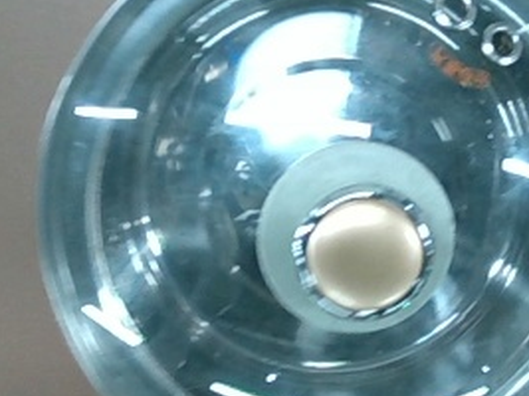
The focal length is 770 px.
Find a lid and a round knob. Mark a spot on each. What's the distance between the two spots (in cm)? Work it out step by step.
Lid: at (341, 161), depth ≈ 26.5 cm
Round knob: at (363, 250), depth ≈ 24.8 cm
Gap across the image ≈ 3.2 cm
Depth gap = 26.5 - 24.8 = 1.7 cm
Straight-line distance = √(gap across the image² + depth gap²) = √(3.2² + 1.7²) = 3.6 cm
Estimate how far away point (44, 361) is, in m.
0.445
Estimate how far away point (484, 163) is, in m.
0.357
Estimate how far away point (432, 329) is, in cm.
39.1
